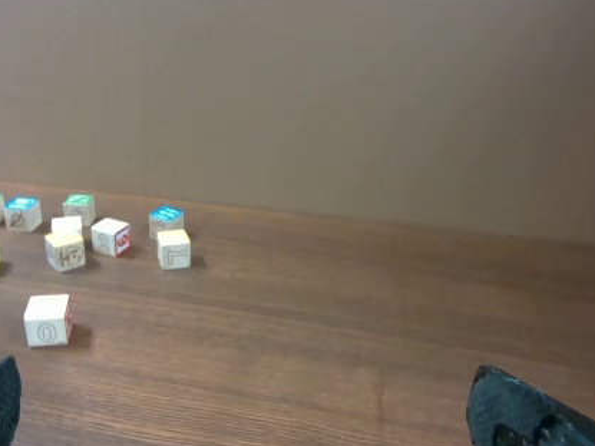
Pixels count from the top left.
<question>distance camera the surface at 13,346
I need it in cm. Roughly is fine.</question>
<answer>35 centimeters</answer>
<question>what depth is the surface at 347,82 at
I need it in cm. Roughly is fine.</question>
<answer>57 centimeters</answer>
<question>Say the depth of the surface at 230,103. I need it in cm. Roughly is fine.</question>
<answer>58 centimeters</answer>
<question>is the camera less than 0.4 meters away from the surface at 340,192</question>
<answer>no</answer>
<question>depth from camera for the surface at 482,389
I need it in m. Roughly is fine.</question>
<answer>0.10 meters</answer>
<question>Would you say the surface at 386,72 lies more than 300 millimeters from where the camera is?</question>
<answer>yes</answer>
